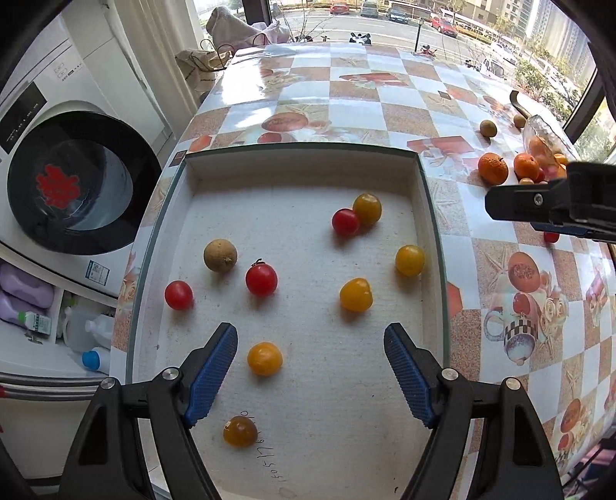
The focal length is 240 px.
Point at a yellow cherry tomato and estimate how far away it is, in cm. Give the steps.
Location: (356, 295)
Endpoints: (352, 279), (359, 312)
Size in pixels = √((359 - 352)² + (312 - 279)²) = 34 px
Actual size ≈ 2.1 cm
Depth = focal length · actual size / size in pixels = 240 · 2.1 / 34 = 14.8 cm
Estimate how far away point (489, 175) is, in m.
0.182
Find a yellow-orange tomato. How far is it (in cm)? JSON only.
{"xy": [264, 358], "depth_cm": 13.4}
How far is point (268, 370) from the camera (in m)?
0.134
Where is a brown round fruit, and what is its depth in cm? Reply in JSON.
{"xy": [219, 254], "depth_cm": 15.3}
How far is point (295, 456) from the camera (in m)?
0.122
